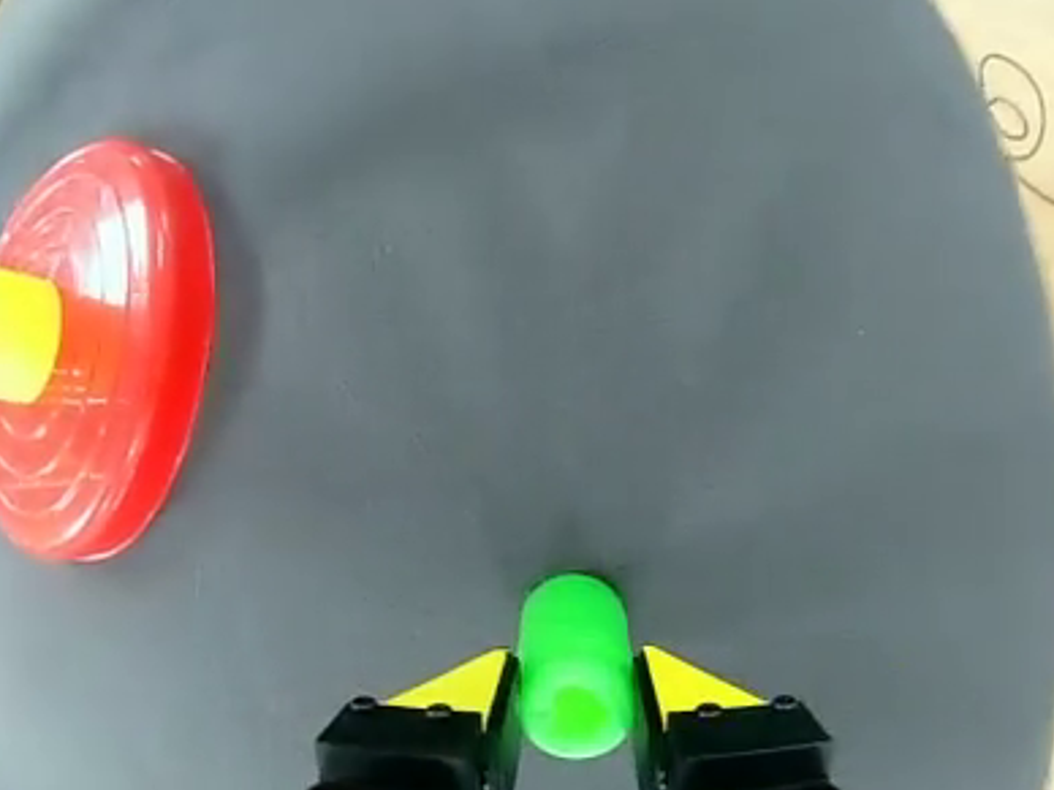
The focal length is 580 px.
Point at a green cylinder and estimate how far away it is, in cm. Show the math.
Pixel: (577, 650)
Edge pixels: (520, 669), (632, 663)
Apparent size = √((632 − 520)² + (669 − 663)²) = 112 px
Real size ≈ 2.3 cm
Distance from the camera = focal length × real size ÷ apparent size = 580 × 2.3 ÷ 112 = 11.9 cm
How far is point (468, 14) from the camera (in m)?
0.16
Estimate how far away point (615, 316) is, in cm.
15.5
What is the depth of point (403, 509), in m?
0.16
